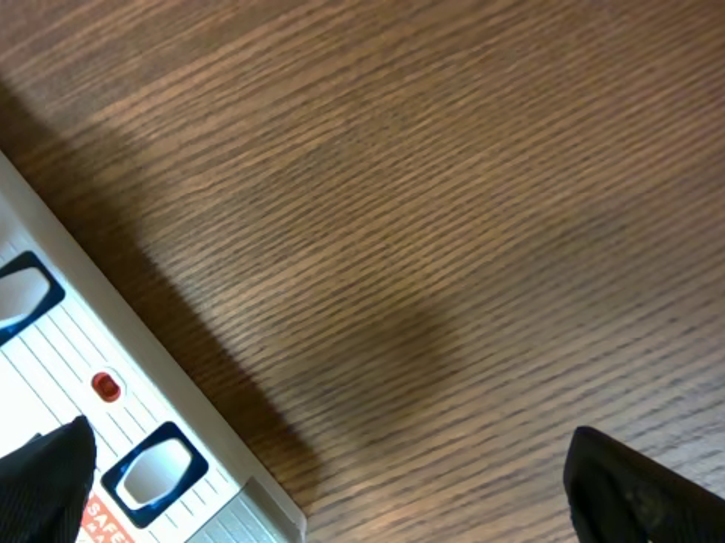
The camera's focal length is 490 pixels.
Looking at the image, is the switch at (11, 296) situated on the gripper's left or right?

Left.

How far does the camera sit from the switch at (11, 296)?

Roughly 116 mm.

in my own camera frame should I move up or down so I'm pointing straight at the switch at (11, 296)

Up.

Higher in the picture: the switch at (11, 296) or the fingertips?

The switch at (11, 296).

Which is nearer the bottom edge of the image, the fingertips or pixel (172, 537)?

Pixel (172, 537).

